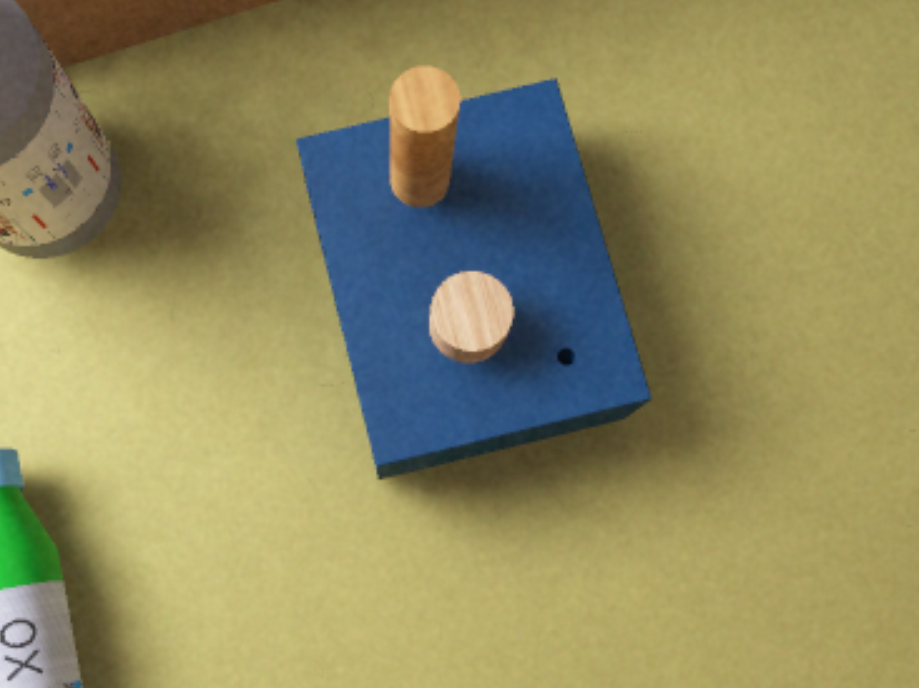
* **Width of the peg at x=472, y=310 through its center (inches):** 1 inch
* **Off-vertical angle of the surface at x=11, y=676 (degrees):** 67 deg
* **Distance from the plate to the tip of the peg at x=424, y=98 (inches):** 2 inches
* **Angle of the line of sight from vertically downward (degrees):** 14 deg
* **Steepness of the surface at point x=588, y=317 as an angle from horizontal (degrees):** 0 deg
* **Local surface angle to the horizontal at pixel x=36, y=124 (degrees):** 90 deg
